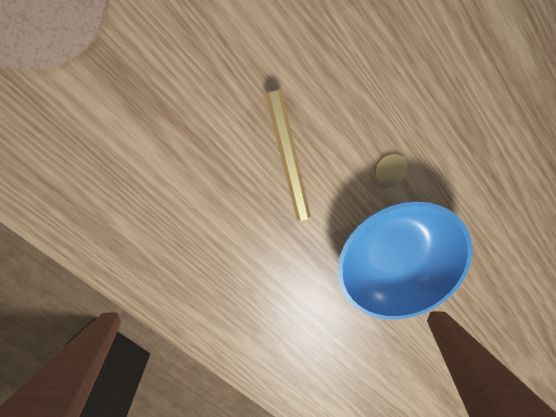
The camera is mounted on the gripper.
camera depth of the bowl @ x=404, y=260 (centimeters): 23
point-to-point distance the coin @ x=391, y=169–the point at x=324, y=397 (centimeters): 21
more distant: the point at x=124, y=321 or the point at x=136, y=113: point at x=124, y=321
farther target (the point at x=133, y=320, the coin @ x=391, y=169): point at x=133, y=320
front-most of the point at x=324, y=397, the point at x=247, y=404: point at x=324, y=397
